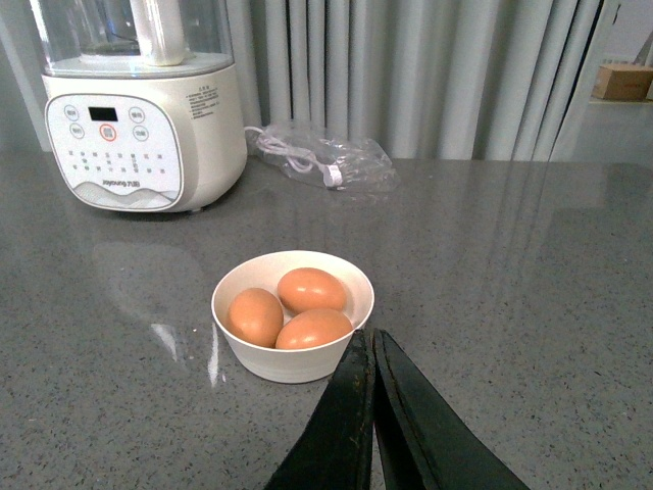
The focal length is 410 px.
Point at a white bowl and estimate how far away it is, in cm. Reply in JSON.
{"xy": [275, 364], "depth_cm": 26.4}
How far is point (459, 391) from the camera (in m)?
0.284
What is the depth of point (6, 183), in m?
0.612
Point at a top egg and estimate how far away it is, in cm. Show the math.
Location: (307, 288)
Edges: (277, 291), (344, 288)
Size in the image = sqrt((344 - 277)^2 + (291 - 288)^2) = 67 px
Real size: about 5.4 cm
Distance from the camera = focal length * real size / size in the image = 410 * 5.4 / 67 = 33.0 cm
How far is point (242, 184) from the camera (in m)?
0.606
